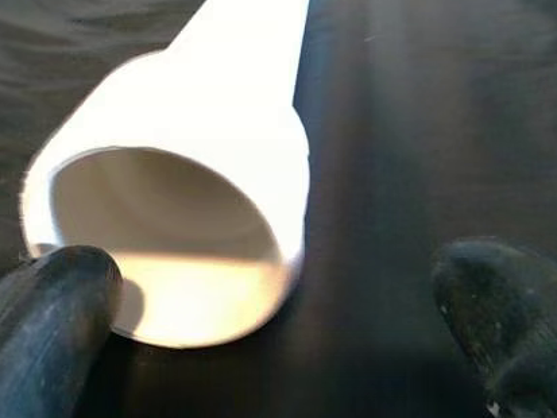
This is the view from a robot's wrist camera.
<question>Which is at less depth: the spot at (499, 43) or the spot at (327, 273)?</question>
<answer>the spot at (327, 273)</answer>
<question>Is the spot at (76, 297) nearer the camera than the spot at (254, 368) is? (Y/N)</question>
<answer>Y</answer>
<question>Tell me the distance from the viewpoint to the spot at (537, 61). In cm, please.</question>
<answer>approximately 23.8 cm</answer>
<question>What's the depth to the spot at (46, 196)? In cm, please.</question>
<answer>approximately 9.4 cm</answer>
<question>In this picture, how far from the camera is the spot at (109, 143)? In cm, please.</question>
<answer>approximately 8.6 cm</answer>
